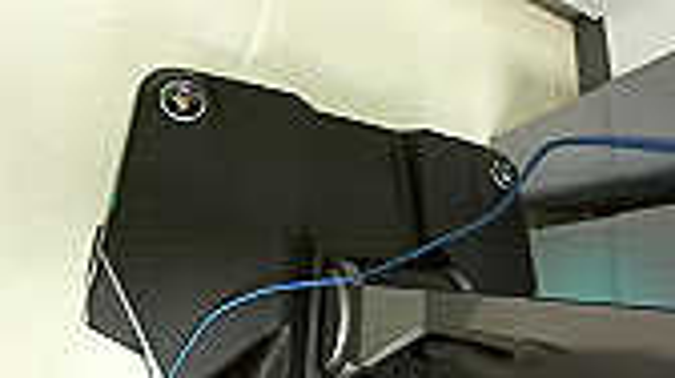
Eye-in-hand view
- Using depth, how far is pixel column 375, row 154 from pixel column 476, row 150 in cm? Return JSON.
- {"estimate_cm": 19.2}
- How far is pixel column 347, row 295 from where the picture was taken in cm? Return JSON.
- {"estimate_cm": 37.6}
- Depth-wise, how much farther is pixel column 452, row 122 than pixel column 375, row 154 in cm? Return JSON.
- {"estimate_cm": 41.4}
